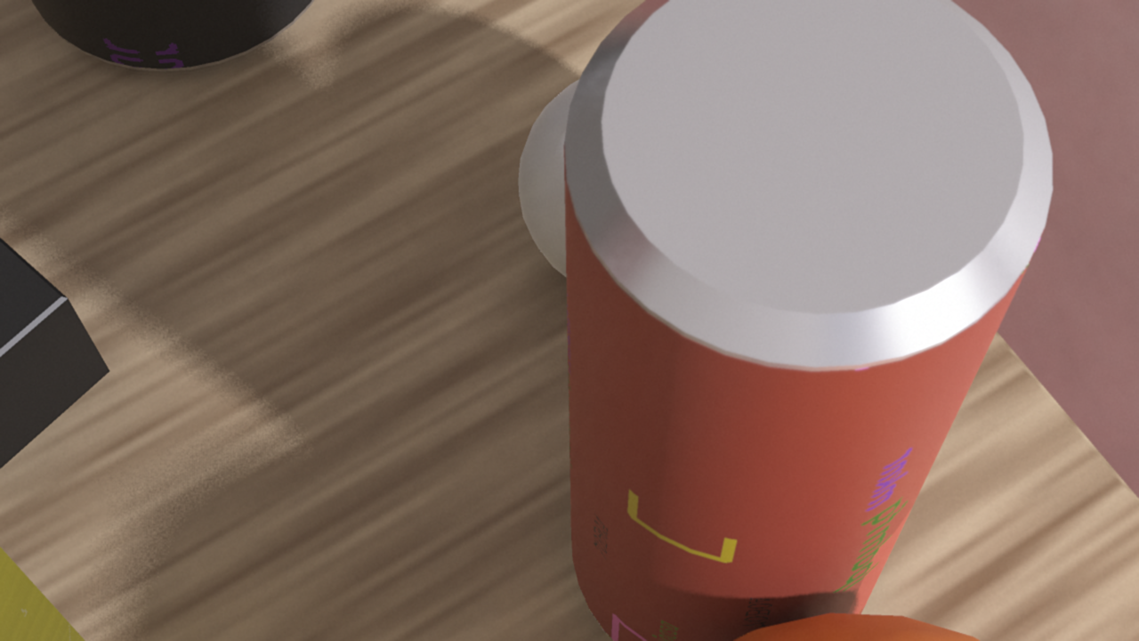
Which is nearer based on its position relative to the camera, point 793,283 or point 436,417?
point 793,283

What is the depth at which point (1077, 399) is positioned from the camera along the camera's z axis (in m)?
0.828

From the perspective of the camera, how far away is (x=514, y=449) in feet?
1.018

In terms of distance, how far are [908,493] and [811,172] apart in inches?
2.48

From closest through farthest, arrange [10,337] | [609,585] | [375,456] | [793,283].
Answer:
[793,283] → [609,585] → [10,337] → [375,456]

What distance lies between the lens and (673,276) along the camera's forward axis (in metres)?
0.175

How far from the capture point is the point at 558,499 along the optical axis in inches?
12.04

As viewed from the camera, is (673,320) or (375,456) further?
(375,456)

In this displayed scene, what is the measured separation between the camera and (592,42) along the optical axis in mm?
352

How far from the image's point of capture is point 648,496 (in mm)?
221

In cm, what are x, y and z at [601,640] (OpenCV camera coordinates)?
(0.6, 5.5, 29.4)

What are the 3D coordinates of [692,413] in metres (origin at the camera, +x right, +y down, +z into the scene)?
(0.014, 0.010, 0.191)

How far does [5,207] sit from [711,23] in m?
0.194

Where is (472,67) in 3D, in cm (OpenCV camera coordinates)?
(-2.0, -5.2, 34.9)

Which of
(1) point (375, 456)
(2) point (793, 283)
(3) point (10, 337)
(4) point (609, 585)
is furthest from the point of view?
(1) point (375, 456)

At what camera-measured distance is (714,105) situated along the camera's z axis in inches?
7.22

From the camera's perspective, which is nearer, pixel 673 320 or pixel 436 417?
pixel 673 320

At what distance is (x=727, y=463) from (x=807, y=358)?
0.097ft

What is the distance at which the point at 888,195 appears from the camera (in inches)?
7.01

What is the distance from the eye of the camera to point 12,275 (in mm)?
293

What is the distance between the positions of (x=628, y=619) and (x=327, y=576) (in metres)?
0.059

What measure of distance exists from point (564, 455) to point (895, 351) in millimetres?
142

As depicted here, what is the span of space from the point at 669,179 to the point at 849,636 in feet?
0.264
